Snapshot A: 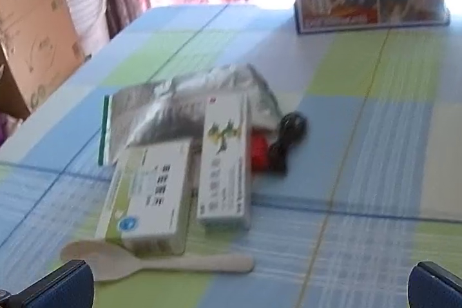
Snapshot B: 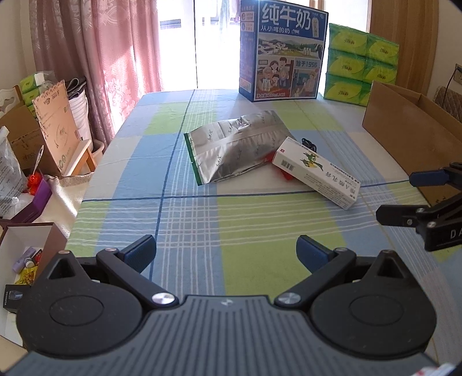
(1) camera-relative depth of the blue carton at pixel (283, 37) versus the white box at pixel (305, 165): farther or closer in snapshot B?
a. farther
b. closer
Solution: a.
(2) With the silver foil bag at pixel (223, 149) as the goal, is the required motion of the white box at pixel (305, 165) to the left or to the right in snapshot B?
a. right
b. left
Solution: b.
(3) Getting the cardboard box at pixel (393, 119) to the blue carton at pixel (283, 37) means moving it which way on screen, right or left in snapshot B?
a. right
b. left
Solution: b.
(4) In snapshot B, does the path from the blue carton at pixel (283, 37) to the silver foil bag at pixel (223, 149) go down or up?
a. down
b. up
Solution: a.
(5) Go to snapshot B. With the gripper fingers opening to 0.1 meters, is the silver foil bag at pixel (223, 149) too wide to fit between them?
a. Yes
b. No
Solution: b.
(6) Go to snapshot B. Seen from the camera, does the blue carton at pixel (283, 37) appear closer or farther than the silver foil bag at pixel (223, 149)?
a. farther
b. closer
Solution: a.
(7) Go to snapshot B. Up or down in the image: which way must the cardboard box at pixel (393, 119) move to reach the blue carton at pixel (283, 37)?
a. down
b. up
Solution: b.
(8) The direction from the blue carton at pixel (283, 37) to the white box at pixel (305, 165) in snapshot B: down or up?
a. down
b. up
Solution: a.
